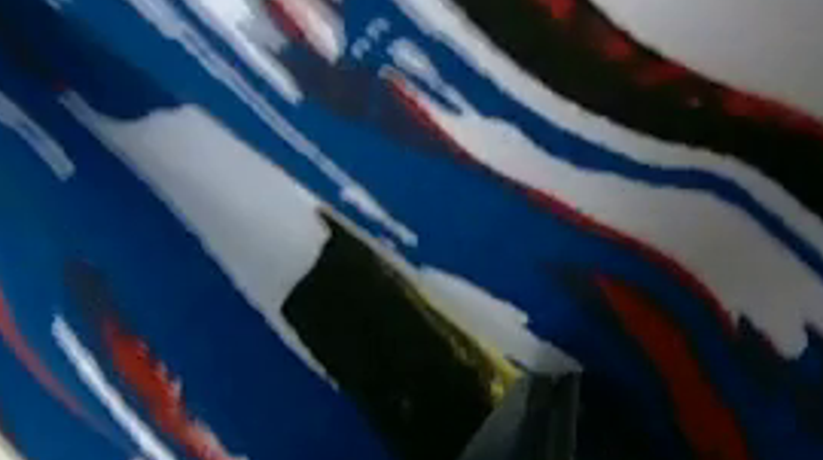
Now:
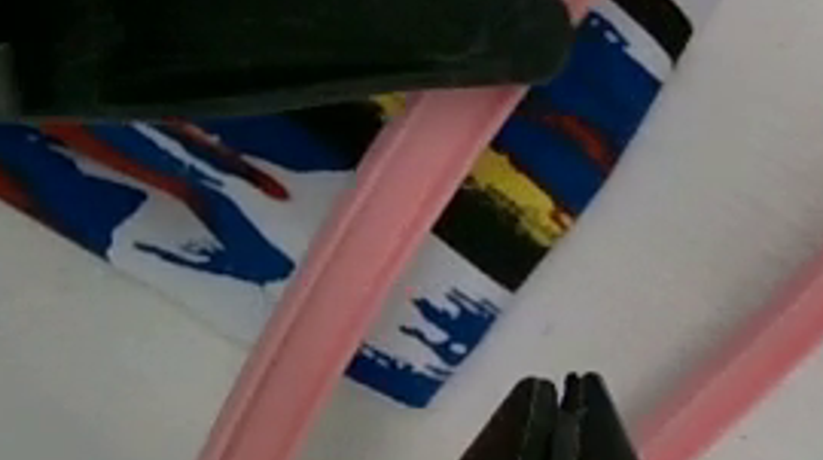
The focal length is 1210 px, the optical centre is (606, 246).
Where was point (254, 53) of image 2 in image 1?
moved
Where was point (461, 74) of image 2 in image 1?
moved
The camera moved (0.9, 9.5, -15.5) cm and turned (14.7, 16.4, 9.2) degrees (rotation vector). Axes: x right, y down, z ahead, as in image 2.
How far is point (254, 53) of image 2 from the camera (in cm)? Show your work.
In image 1: it moved, so can't triangulate
Depth ≈ 16.6 cm
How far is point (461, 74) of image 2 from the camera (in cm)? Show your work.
In image 1: it moved, so can't triangulate
Depth ≈ 18.4 cm
